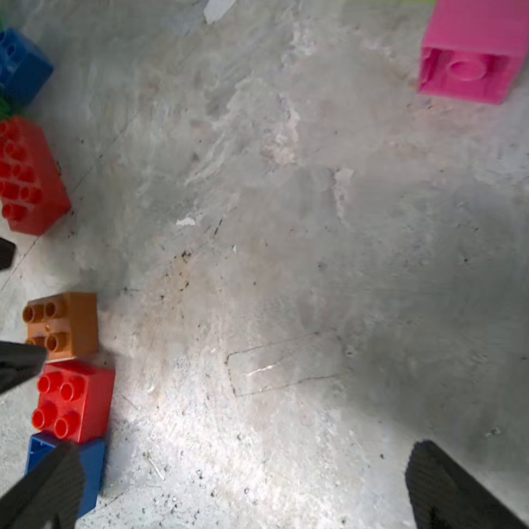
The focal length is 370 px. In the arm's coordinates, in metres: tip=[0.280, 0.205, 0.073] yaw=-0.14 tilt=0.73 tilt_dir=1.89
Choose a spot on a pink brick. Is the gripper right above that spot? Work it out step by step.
Pink brick: pixel (478, 38)
Spot straight below the gripper: (298, 407)
Gap right in the picture ≈ 0.072 m
Gap up in the picture ≈ 0.124 m
Picture right, in the arm's axes = (cos(yaw), sin(yaw)) = (cos(-0.14), sin(-0.14)) = (0.990, -0.140)
Picture up, in the arm's axes = (-sin(yaw), cos(yaw)) = (0.140, 0.990)
Move = gap right × picture right + gap up × picture up = 0.072 × (0.990, -0.140) + 0.124 × (0.140, 0.990) = (0.089, 0.113) m
New position = tip + move = (0.280, 0.205) + (0.089, 0.113) = (0.369, 0.318) m
Distance to move = √(0.089² + 0.113²) = 0.144 m
Lined up (within 0.02 m)? 0.144 ≥ 0.02, so no
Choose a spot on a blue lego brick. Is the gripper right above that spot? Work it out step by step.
Blue lego brick: pixel (18, 66)
Spot straight below the gripper: (298, 407)
Gap right in the picture ≈ -0.173 m
Gap up in the picture ≈ 0.184 m
Picture right, in the arm's axes = (cos(yaw), sin(yaw)) = (cos(-0.14), sin(-0.14)) = (0.990, -0.140)
Picture up, in the arm's axes = (-sin(yaw), cos(yaw)) = (0.140, 0.990)
Move = gap right × picture right + gap up × picture up = -0.173 × (0.990, -0.140) + 0.184 × (0.140, 0.990) = (-0.146, 0.206) m
New position = tip + move = (0.280, 0.205) + (-0.146, 0.206) = (0.134, 0.411) m
Distance to move = √((-0.146)² + 0.206²) = 0.252 m
Lined up (within 0.02 m)? 0.252 ≥ 0.02, so no
